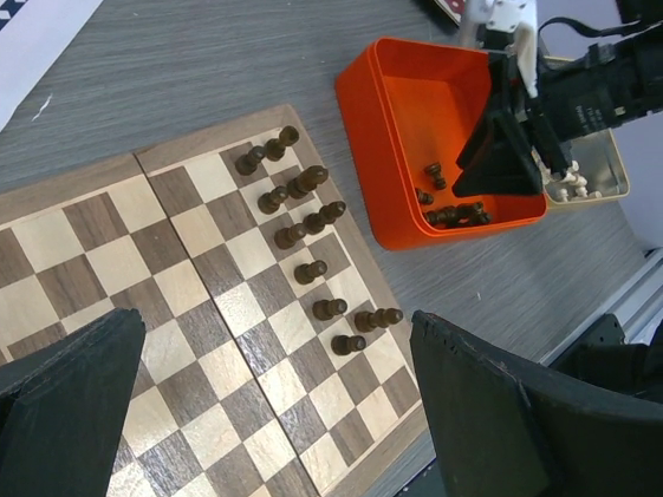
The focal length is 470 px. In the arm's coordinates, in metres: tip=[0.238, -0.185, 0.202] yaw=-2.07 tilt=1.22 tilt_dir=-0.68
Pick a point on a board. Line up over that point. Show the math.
Board: at (257, 433)
Where the gripper would land: (159, 361)
Offset right in the picture ~ 0.067 m
Offset up in the picture ~ -0.044 m
Picture right, in the arm's axes = (cos(yaw), sin(yaw)) = (cos(-2.07), sin(-2.07)) = (-0.479, -0.878)
Picture up, in the arm's axes = (-sin(yaw), cos(yaw)) = (0.878, -0.479)
Move = offset right * picture right + offset up * picture up = 0.067 * (-0.479, -0.878) + (-0.044) * (0.878, -0.479) = (-0.071, -0.038) m
New position = tip + move = (0.238, -0.185) + (-0.071, -0.038) = (0.167, -0.223) m
Distance to move = sqrt((-0.071)**2 + (-0.038)**2) = 0.081 m
Already lined up (within 0.02 m)? 0.081 >= 0.02, so no
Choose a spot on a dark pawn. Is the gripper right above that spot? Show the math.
Dark pawn: at (288, 136)
Where the gripper would land: (159, 361)
Offset right in the picture ~ 0.072 m
Offset up in the picture ~ 0.159 m
Picture right, in the arm's axes = (cos(yaw), sin(yaw)) = (cos(-2.07), sin(-2.07)) = (-0.479, -0.878)
Picture up, in the arm's axes = (-sin(yaw), cos(yaw)) = (0.878, -0.479)
Move = offset right * picture right + offset up * picture up = 0.072 * (-0.479, -0.878) + 0.159 * (0.878, -0.479) = (0.105, -0.139) m
New position = tip + move = (0.238, -0.185) + (0.105, -0.139) = (0.343, -0.324) m
Distance to move = sqrt(0.105**2 + (-0.139)**2) = 0.174 m
Lined up (within 0.02 m)? 0.174 >= 0.02, so no
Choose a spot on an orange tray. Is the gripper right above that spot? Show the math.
Orange tray: at (411, 97)
Where the gripper would land: (159, 361)
Offset right in the picture ~ 0.246 m
Offset up in the picture ~ 0.286 m
Picture right, in the arm's axes = (cos(yaw), sin(yaw)) = (cos(-2.07), sin(-2.07)) = (-0.479, -0.878)
Picture up, in the arm's axes = (-sin(yaw), cos(yaw)) = (0.878, -0.479)
Move = offset right * picture right + offset up * picture up = 0.246 * (-0.479, -0.878) + 0.286 * (0.878, -0.479) = (0.133, -0.353) m
New position = tip + move = (0.238, -0.185) + (0.133, -0.353) = (0.371, -0.538) m
Distance to move = sqrt(0.133**2 + (-0.353)**2) = 0.377 m
Lined up (within 0.02 m)? 0.377 >= 0.02, so no
